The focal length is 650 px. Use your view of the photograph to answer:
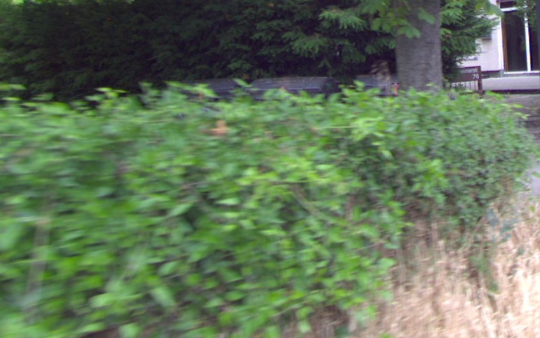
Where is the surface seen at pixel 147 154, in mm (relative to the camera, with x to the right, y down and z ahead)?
(-2361, -319, 13333)

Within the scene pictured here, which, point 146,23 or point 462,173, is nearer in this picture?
point 462,173

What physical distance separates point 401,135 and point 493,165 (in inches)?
59.0

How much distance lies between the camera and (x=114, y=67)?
41.2 feet

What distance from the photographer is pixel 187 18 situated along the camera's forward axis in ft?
37.1

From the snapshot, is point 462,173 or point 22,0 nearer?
point 462,173

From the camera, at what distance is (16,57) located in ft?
44.3

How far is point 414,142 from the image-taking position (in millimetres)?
9818

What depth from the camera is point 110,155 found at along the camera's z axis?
13487 mm

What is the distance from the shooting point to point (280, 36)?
1054 centimetres

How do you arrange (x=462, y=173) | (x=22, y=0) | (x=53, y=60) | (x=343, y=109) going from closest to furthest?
(x=343, y=109) → (x=462, y=173) → (x=53, y=60) → (x=22, y=0)

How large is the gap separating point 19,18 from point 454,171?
371 inches

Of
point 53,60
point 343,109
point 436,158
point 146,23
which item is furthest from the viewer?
point 53,60

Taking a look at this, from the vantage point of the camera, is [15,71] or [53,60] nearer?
[53,60]

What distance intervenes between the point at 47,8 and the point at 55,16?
0.65 metres

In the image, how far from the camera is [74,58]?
13.0 meters

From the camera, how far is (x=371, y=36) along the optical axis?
33.8 ft

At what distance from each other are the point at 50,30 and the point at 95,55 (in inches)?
42.7

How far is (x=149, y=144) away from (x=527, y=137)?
995 centimetres

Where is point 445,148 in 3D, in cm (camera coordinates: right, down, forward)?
(306, -33, 1099)

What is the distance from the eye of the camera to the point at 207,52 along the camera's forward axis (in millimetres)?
11517

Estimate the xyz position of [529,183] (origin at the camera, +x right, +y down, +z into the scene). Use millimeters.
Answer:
(3355, 215, 8069)

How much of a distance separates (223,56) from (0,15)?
581 centimetres
